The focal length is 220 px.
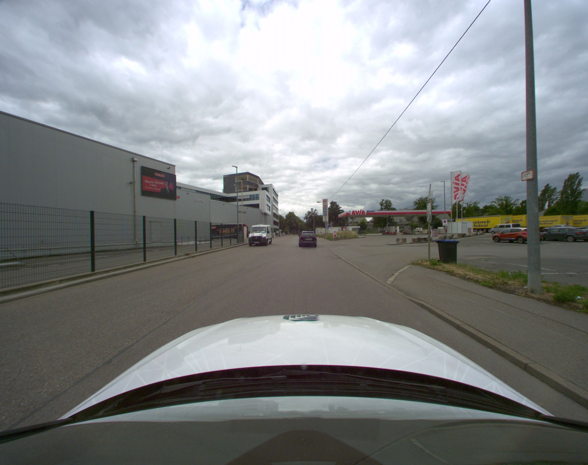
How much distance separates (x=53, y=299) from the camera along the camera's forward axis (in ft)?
16.9

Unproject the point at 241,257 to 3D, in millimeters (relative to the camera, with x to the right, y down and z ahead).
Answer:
(-3388, 1553, 13087)

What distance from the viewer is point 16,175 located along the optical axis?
49.2 ft

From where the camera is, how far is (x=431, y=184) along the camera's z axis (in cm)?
1001

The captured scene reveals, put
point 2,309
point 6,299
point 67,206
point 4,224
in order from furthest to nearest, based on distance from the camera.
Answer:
point 67,206 → point 4,224 → point 6,299 → point 2,309

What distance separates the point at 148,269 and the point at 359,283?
27.4 feet

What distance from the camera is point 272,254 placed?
48.3 feet

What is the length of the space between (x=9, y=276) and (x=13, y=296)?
187 inches

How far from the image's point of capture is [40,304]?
4701 millimetres

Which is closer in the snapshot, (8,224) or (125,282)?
(125,282)

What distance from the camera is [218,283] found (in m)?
6.56

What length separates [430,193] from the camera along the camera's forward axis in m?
9.97

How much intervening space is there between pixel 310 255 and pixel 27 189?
66.6 ft

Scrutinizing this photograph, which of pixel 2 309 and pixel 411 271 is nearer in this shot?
pixel 2 309

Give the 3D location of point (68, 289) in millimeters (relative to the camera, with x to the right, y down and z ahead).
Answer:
(-6259, 1571, 5990)

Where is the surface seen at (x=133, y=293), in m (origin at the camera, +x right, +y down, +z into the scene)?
(-4.14, 1.56, 5.54)

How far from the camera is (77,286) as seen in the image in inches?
250

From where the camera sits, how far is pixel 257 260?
11.6m

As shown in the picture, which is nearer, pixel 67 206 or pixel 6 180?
pixel 6 180

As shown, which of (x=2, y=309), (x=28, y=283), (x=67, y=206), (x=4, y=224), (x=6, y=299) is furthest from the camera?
(x=67, y=206)

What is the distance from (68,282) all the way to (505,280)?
12.4 meters

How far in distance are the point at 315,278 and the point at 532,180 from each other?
5.85 m

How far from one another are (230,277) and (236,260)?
432cm
